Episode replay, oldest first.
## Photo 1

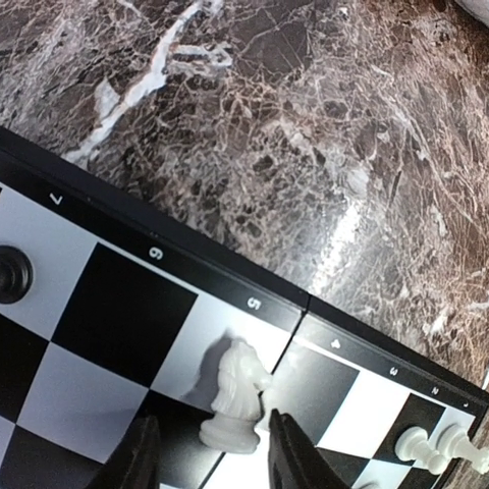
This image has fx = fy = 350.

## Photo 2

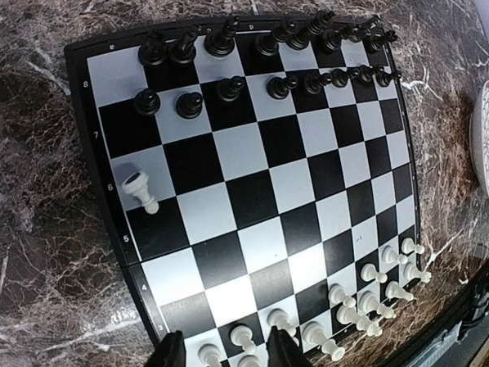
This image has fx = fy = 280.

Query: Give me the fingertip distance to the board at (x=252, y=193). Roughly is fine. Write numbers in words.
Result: one hundred six millimetres
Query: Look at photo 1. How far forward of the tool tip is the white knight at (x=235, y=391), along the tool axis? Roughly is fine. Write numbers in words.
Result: five millimetres
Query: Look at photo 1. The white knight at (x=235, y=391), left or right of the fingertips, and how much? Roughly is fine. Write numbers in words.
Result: six millimetres right
